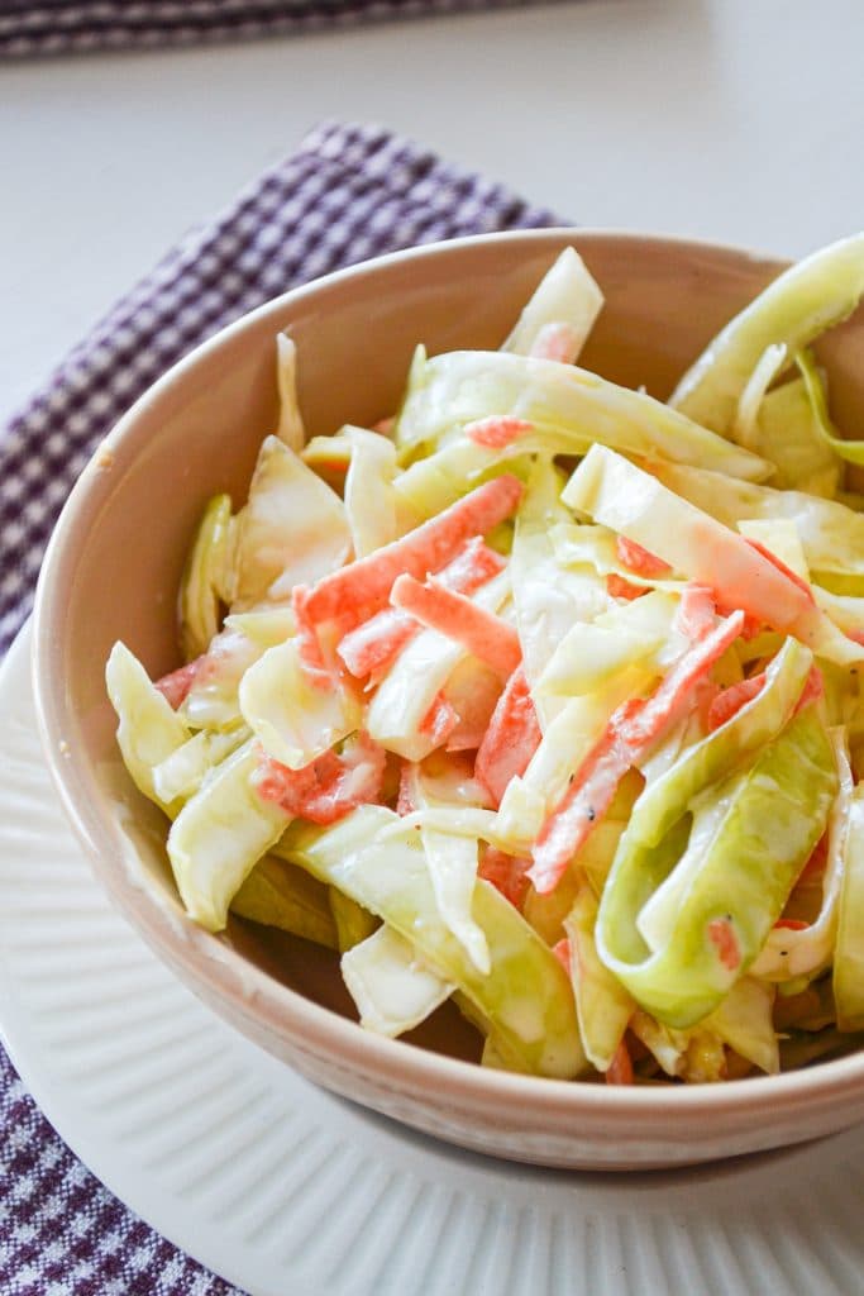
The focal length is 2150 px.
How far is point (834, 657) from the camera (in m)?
0.30
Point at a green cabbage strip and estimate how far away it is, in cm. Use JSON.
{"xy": [558, 411], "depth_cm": 32.4}
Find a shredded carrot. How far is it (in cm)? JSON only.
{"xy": [623, 754], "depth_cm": 28.6}
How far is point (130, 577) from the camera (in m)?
0.32
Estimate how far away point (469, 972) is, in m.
0.28
